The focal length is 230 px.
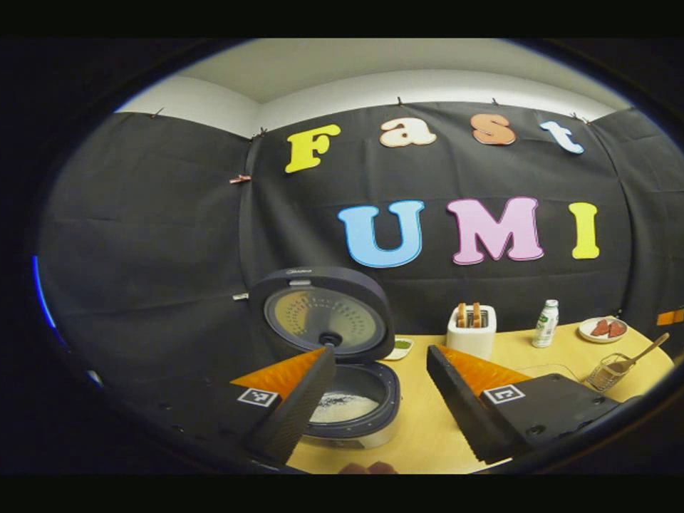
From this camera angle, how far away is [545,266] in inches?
24.23

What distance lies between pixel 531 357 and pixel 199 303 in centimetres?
129.8

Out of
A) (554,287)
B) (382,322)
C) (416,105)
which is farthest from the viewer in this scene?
(416,105)

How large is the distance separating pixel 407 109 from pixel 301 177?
2.033 feet

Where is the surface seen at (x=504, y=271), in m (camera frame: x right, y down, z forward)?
(0.619, 0.065, 0.705)

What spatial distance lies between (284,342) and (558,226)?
1025 millimetres

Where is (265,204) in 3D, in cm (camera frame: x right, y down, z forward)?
(-38.4, -28.9, 104.9)

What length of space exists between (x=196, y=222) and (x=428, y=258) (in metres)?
1.026

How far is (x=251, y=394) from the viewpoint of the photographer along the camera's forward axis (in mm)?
74

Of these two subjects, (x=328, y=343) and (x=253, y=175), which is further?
(x=253, y=175)

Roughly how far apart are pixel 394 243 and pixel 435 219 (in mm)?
194

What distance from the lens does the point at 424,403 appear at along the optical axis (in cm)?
38.8

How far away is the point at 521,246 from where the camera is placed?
66.6 cm

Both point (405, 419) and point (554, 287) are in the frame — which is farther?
point (554, 287)

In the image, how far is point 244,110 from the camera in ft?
3.572

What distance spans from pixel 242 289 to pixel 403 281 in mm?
794

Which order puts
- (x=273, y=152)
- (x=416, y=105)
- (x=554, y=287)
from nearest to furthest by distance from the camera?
(x=554, y=287) < (x=416, y=105) < (x=273, y=152)

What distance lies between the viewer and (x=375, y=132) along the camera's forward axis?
0.876 m

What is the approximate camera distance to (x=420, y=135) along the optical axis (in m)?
0.799

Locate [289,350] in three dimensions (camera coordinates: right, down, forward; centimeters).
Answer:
(-11.8, 22.2, 43.5)

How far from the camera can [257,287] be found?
33.3 cm

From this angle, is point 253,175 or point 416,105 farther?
point 253,175

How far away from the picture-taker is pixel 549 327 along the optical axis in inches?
16.89
